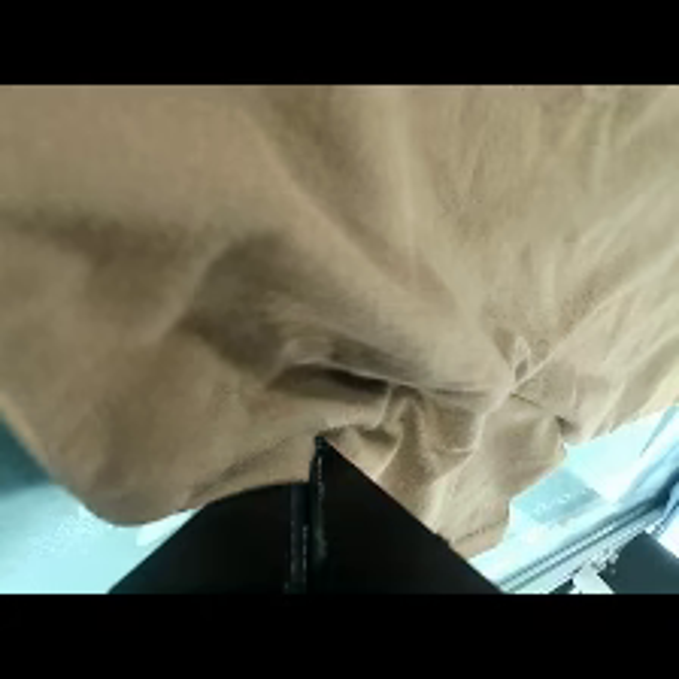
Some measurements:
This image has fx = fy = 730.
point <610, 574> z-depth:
64.1cm
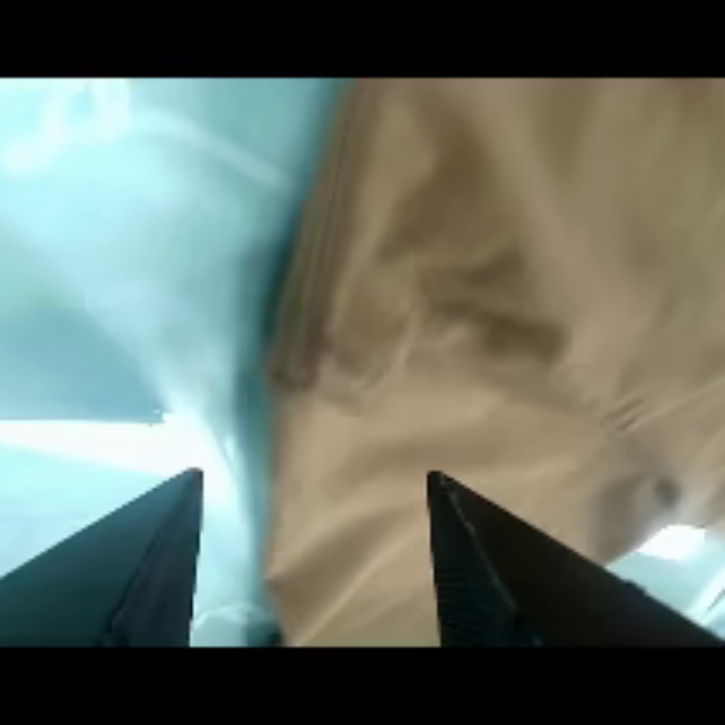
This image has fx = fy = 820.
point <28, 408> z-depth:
15.6cm
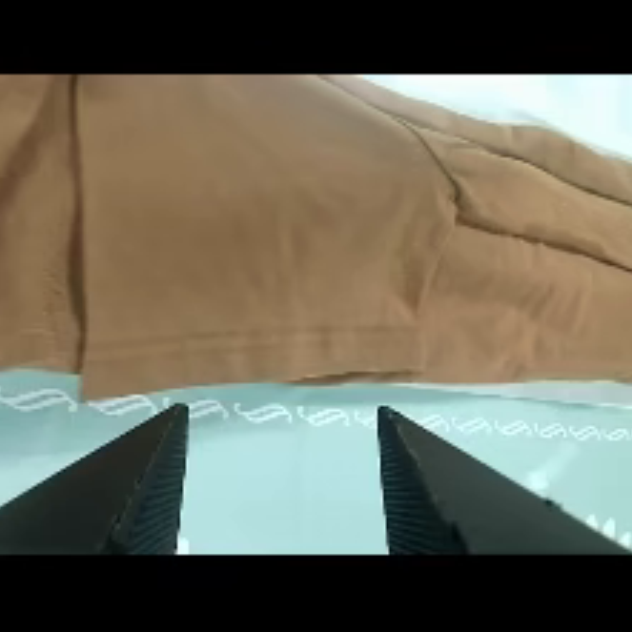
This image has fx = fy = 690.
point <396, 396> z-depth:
36.4cm
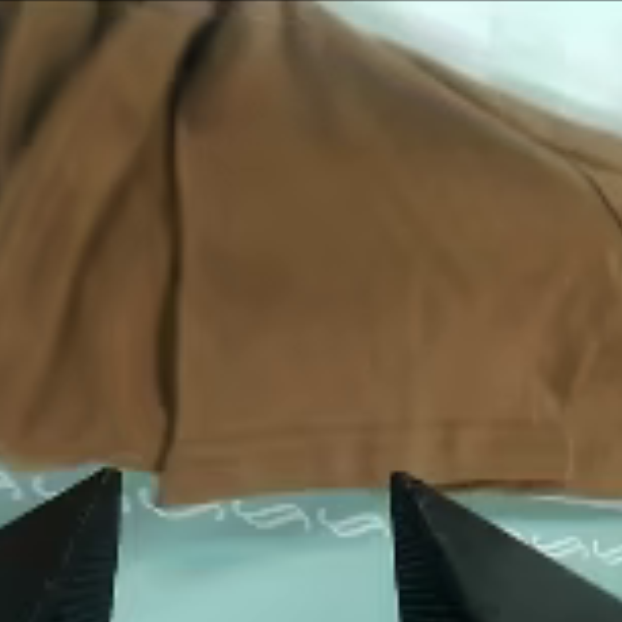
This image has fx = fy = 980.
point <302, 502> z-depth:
33.8cm
